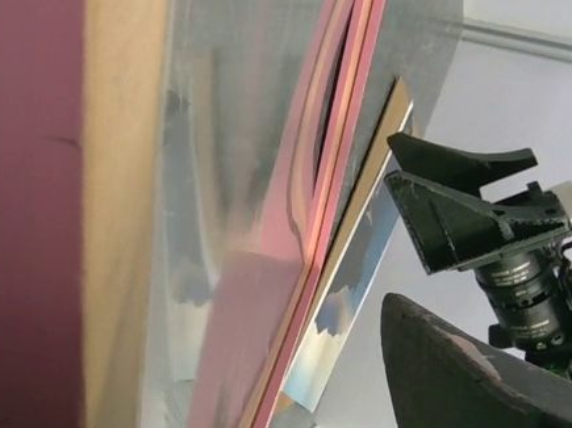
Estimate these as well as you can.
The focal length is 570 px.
Q1. Report the depth value at point (x=371, y=151). Reply in plain English.
A1. Its depth is about 637 millimeters.

Q2. Which one is closer to the lens, point (x=396, y=260) or point (x=506, y=311), in this image? Reply in plain English.
A2. I'd say point (x=506, y=311).

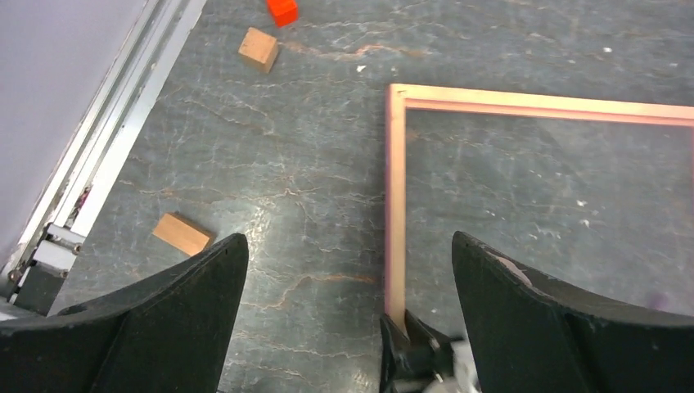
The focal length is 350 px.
Q3. Report the depth value at point (x=416, y=139). Reply in plain English.
A3. Its depth is about 408 millimeters.

Q4. Which one is closer to the lens, point (x=376, y=207) or point (x=424, y=376), in this image? Reply in plain English.
A4. I'd say point (x=424, y=376).

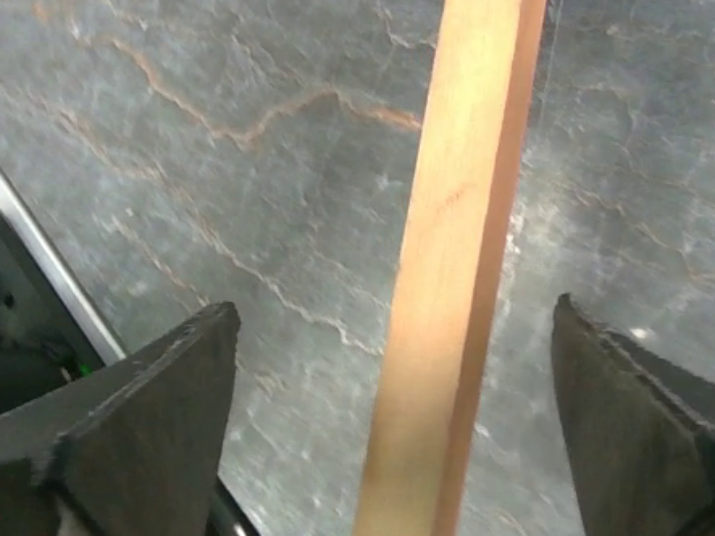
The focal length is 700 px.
Q5. Report the depth value at point (x=326, y=373). Reply in plain English.
A5. Its depth is about 274 millimeters.

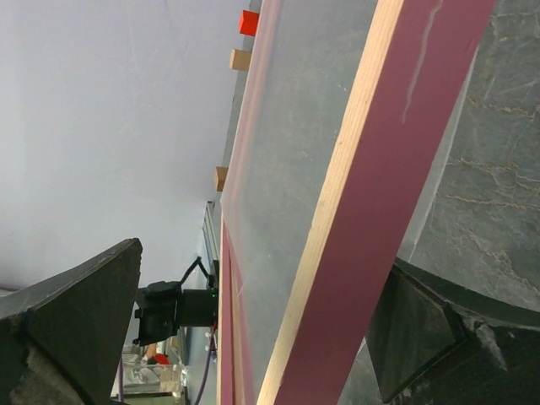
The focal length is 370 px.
Q6. Report the depth value at point (x=488, y=40). Reply in plain English.
A6. Its depth is about 167 millimeters.

